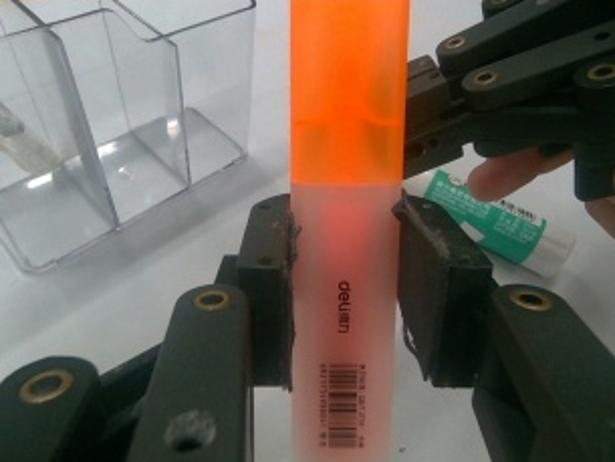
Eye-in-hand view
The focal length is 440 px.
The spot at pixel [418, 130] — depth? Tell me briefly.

The spot at pixel [418, 130] lies at roughly 12.4 centimeters from the camera.

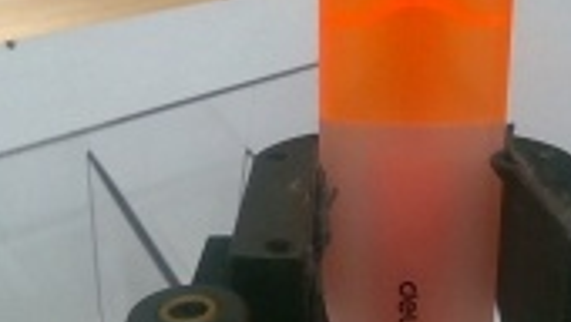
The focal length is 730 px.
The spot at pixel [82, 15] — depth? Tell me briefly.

The spot at pixel [82, 15] lies at roughly 40.1 centimeters from the camera.

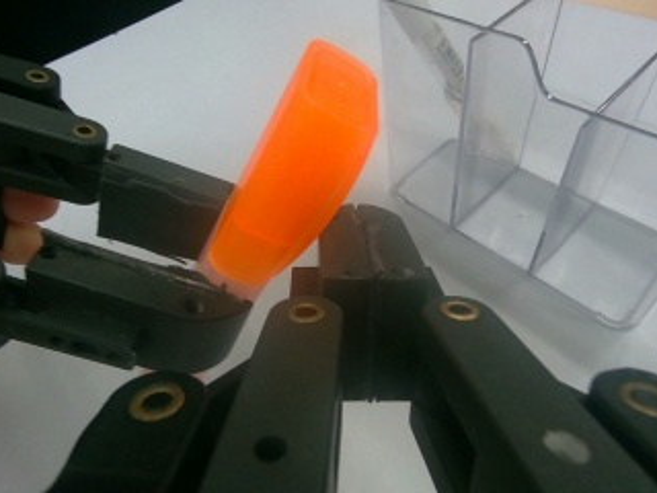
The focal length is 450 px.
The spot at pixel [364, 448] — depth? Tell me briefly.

The spot at pixel [364, 448] lies at roughly 16.0 centimeters from the camera.

